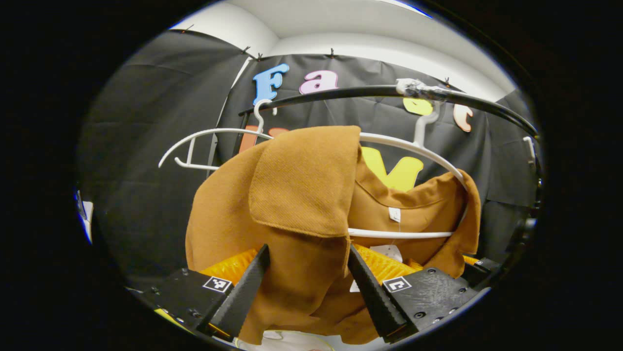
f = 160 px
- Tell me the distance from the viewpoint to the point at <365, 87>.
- 15.0 centimetres
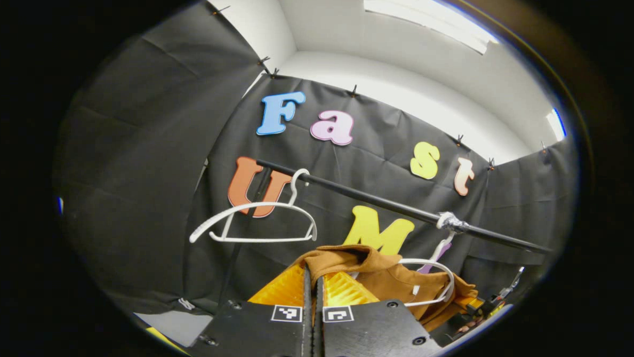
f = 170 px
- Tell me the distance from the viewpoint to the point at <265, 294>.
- 7.5 centimetres
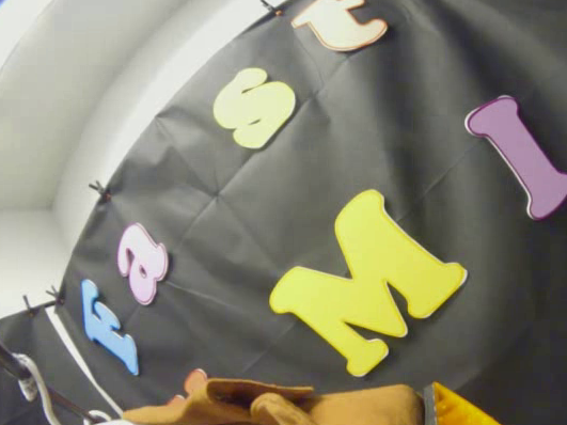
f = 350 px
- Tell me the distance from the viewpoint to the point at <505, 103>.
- 59.0 centimetres
